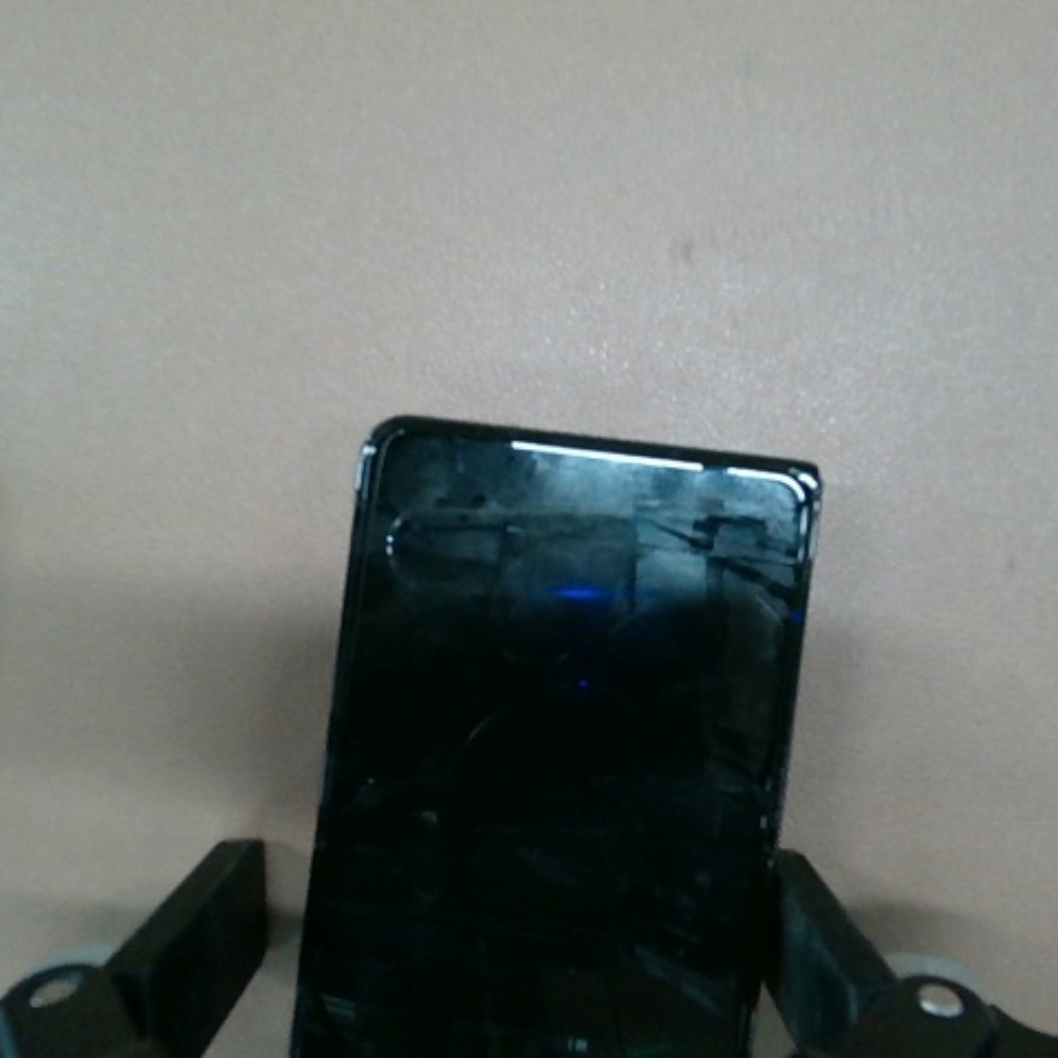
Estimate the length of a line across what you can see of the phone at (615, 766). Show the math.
Actual span ≈ 6.9 cm
Edge pixels: (329, 733), (784, 787)
Span in the image = √((784 - 329)² + (787 - 733)²) = 458 px
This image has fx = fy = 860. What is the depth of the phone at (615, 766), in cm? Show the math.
Distance = focal length · actual span / span in the image = 860 · 6.9 / 458 = 13.0 cm
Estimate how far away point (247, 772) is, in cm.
14.1
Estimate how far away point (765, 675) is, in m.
0.126
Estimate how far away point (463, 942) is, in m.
0.128
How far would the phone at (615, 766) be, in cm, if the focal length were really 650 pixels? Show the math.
Distance = focal length · actual span / span in the image = 650 · 6.9 / 458 = 9.8 cm
